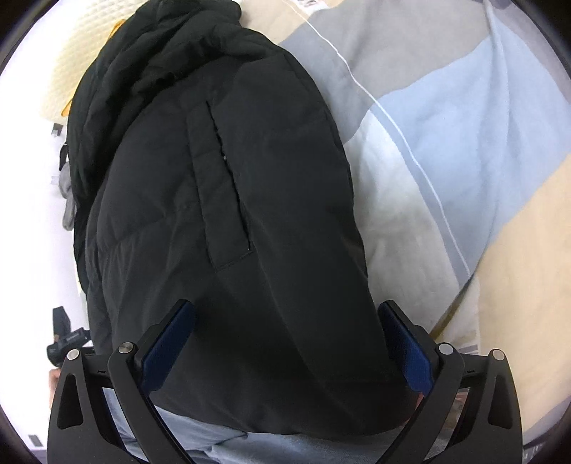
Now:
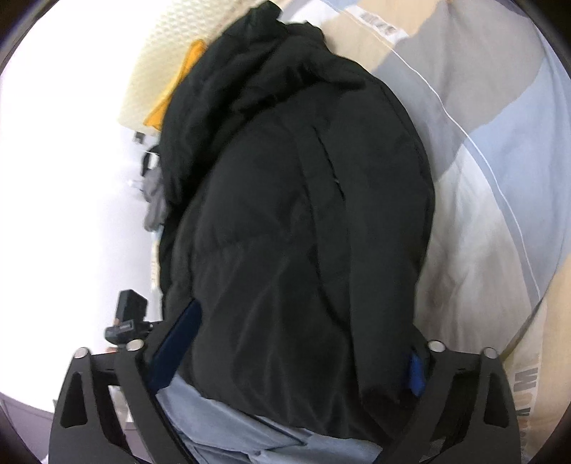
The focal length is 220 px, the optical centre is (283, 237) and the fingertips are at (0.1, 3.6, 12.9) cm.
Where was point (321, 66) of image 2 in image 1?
[223, 39]
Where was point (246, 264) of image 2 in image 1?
[139, 258]
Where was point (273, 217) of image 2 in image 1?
[159, 204]
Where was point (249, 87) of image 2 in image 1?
[149, 67]
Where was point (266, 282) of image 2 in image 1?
[156, 276]
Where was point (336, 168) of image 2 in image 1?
[225, 144]
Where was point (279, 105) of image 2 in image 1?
[179, 83]
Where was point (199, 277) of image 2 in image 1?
[105, 277]
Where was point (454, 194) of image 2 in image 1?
[357, 164]
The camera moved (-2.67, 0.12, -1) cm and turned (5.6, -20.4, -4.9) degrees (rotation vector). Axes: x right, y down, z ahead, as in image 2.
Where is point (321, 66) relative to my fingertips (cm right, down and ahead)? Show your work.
Match in image 1: (223, 39)
Lens distortion: too large to triangulate
Depth by eye ≈ 17.8 cm
Right of the camera ≈ 4.0 cm
Down from the camera ≈ -18.1 cm
Offset = (right, down, depth) − fingertips = (4.0, -18.1, 17.8) − (0.1, 3.6, 12.9) = (3.9, -21.7, 4.9) cm
Would the fingertips close on that exact spot? no
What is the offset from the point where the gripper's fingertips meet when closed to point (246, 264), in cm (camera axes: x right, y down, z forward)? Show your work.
Match in image 1: (139, 258)
Lens distortion: too large to triangulate
Depth by eye ≈ 19.1 cm
Right of the camera = (x − centre x) × depth / focal length = (246 − 283) × 19.1 / 220 = -3.2 cm
Down from the camera = (y − centre y) × depth / focal length = (264 − 237) × 19.1 / 220 = 2.3 cm
Offset = (right, down, depth) − fingertips = (-3.2, 2.3, 19.1) − (0.1, 3.6, 12.9) = (-3.3, -1.3, 6.2) cm
Would the fingertips close on that exact spot? no
